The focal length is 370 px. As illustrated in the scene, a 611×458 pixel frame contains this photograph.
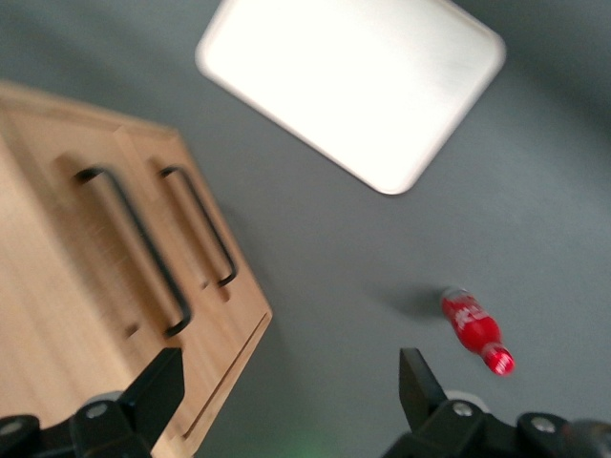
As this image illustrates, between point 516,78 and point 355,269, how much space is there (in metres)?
0.367

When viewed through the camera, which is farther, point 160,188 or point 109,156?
point 160,188

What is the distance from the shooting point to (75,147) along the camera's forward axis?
1.137ft

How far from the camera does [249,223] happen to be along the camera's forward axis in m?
0.609

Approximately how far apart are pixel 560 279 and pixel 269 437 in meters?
0.564

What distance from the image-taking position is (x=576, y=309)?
1.861 ft

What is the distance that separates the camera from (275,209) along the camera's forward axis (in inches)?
23.59

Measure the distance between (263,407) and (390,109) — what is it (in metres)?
0.555

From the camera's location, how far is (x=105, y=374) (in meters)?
0.288

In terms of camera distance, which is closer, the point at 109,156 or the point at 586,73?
the point at 109,156

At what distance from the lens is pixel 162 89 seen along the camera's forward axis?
586mm

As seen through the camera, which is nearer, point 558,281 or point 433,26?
point 433,26

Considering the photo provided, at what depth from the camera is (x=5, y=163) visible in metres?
0.268

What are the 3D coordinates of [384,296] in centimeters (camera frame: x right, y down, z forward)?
(12.1, 10.9, 60.1)

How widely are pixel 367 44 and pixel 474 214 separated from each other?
0.993 feet

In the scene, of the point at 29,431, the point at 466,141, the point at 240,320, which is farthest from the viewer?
the point at 466,141

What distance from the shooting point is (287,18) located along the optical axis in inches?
21.51

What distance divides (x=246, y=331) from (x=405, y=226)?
0.287m

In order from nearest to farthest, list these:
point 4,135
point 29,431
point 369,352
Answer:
point 29,431 < point 4,135 < point 369,352

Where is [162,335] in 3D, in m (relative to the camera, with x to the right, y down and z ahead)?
(-0.138, 0.099, 0.343)

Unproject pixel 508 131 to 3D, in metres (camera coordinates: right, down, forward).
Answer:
(0.292, -0.145, 0.537)

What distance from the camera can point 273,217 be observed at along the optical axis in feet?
1.975

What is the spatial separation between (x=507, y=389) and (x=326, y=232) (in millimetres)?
397
